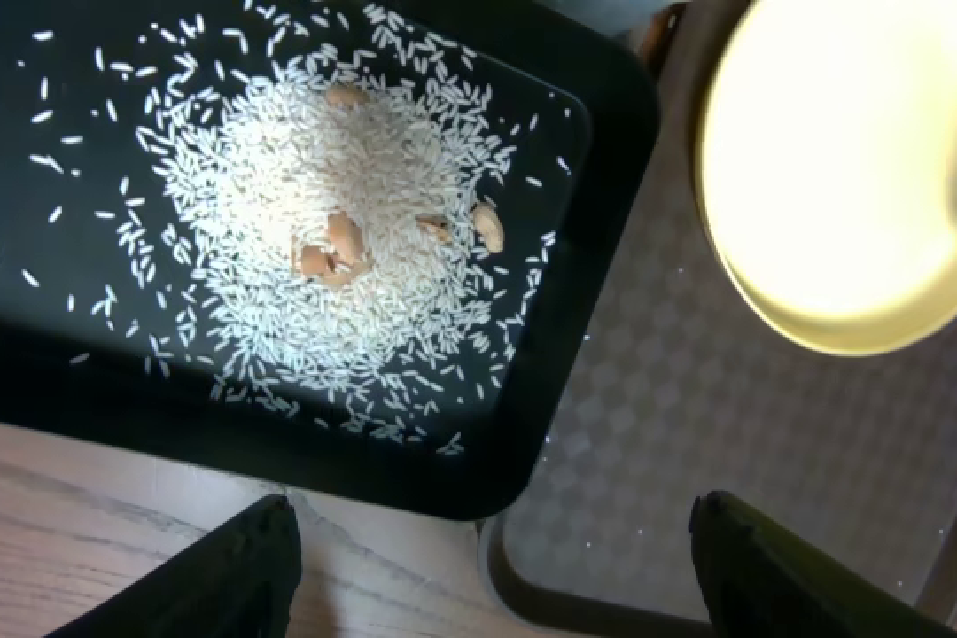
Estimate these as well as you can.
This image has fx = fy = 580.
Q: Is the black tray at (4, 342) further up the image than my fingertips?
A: Yes.
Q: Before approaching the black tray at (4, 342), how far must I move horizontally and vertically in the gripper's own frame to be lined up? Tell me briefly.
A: Go 7.1 in to the left and 1.1 in down.
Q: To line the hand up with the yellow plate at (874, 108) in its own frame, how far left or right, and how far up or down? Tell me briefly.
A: You'd move 7.2 in to the right and 1.7 in up.
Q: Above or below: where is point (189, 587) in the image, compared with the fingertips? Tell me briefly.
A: In the image, point (189, 587) is below the fingertips.
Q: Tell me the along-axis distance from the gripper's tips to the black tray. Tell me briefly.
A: Estimated 4.5 in.
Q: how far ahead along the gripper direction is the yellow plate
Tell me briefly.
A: It's 8.7 in.
